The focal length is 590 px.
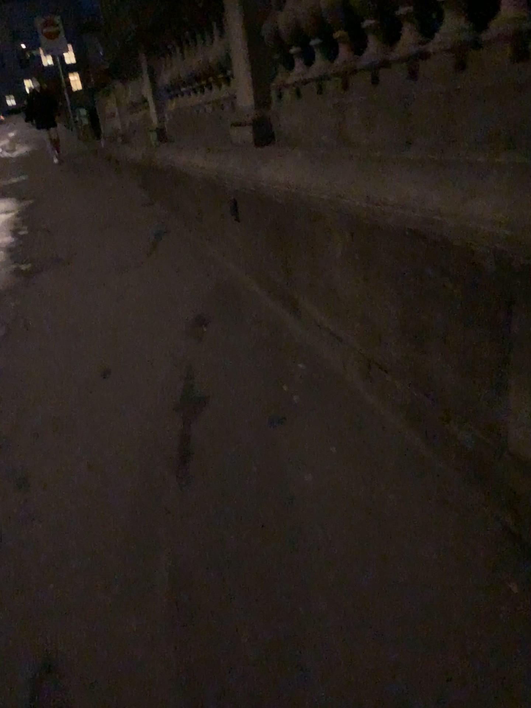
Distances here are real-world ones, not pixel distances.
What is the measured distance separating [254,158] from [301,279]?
37.0 inches

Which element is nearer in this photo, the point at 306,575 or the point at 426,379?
the point at 306,575

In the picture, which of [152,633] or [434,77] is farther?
[434,77]

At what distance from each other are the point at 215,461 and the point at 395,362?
74 cm

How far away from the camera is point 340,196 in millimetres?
2178

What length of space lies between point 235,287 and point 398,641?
2.59m

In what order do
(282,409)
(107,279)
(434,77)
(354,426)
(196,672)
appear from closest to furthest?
(196,672)
(434,77)
(354,426)
(282,409)
(107,279)

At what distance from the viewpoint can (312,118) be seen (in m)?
2.69

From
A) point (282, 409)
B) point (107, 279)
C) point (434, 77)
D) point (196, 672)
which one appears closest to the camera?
point (196, 672)

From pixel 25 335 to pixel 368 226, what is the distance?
2369mm

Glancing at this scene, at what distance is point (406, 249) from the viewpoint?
5.96ft

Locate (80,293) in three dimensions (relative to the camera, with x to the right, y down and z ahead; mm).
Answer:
(-1280, -369, 4082)

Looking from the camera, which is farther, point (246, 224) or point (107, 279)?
point (107, 279)

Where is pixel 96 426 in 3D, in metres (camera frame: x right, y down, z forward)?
(-0.70, 0.33, 2.46)

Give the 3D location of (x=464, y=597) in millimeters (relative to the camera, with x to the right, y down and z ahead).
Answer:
(508, 636, 1486)

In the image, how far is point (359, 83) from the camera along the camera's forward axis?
230cm

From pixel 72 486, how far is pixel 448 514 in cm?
129

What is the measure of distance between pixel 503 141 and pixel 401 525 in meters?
1.10

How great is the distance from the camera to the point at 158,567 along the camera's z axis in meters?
1.73

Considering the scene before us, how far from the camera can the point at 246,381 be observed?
8.60 feet

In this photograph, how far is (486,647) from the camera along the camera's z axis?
1.36 m

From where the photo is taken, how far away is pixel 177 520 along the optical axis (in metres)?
1.89

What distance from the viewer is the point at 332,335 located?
8.43 ft
